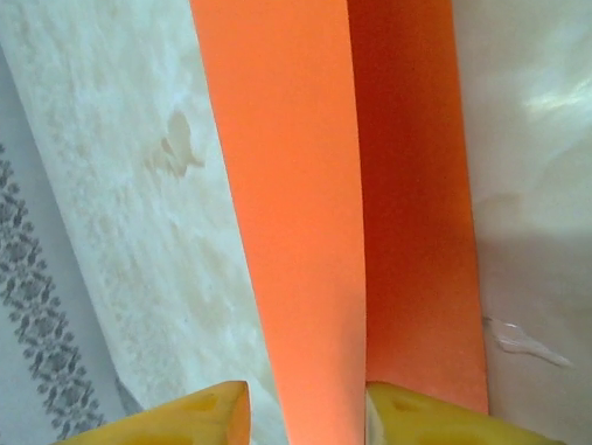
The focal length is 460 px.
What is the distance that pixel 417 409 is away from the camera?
0.248 feet

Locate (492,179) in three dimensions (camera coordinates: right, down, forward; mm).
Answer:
(37, -8, 86)

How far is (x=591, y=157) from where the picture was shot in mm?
70

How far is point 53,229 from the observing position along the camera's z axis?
0.689 metres

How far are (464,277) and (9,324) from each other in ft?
2.401

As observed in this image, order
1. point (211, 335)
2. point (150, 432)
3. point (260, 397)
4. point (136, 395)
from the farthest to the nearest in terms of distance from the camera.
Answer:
point (136, 395)
point (211, 335)
point (260, 397)
point (150, 432)

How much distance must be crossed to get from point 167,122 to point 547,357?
0.178 metres

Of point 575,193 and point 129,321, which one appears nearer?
point 575,193

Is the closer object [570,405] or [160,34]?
[570,405]

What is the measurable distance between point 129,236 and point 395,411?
30.6 cm

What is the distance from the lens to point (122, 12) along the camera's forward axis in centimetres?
21.5

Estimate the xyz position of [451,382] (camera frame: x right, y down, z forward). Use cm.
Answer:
(3.5, 3.6, 10.1)

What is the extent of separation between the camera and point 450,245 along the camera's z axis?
0.094m

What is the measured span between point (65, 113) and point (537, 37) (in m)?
0.404

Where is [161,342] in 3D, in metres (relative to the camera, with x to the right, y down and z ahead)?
(-0.107, 0.096, 0.365)

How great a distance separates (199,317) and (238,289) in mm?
71

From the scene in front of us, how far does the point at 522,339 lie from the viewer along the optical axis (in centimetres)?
9.0

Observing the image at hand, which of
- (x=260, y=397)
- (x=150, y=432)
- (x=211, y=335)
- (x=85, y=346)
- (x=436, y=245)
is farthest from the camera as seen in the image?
(x=85, y=346)

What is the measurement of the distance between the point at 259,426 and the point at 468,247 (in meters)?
0.181

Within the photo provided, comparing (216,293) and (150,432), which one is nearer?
(150,432)

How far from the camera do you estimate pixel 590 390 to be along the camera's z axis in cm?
8.2

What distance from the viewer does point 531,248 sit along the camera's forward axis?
83 millimetres

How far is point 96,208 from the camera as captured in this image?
0.415 meters
